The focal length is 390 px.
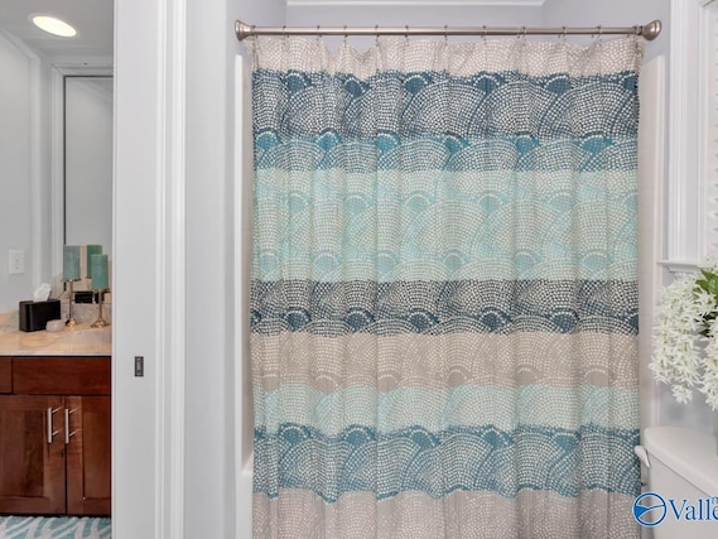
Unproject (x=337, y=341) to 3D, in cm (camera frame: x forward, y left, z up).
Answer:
(136, 7, -25)

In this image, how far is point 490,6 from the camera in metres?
2.05

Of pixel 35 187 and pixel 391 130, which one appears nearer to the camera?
pixel 391 130

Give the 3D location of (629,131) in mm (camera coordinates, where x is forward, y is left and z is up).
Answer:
(1294, -901, 458)

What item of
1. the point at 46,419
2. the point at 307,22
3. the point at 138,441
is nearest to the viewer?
the point at 138,441

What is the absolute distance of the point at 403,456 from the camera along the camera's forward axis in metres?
1.36

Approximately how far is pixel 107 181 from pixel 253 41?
1.42 meters

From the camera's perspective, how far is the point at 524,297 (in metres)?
1.34

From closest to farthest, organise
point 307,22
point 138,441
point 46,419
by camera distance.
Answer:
1. point 138,441
2. point 46,419
3. point 307,22

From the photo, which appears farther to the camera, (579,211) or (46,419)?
(46,419)

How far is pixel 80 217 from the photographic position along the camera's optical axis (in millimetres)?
2231

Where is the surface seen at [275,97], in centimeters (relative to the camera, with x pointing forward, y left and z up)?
(133, 28, 59)

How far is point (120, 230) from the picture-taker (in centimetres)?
114

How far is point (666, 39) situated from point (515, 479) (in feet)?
5.05

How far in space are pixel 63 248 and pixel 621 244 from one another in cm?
263

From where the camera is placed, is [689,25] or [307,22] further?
[307,22]

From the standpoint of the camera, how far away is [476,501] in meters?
1.35

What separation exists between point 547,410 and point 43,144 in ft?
9.20

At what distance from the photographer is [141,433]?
116 cm

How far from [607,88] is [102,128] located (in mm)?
2468

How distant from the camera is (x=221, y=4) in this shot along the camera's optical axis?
126 cm

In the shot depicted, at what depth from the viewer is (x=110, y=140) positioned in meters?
2.23

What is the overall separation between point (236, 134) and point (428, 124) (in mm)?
659
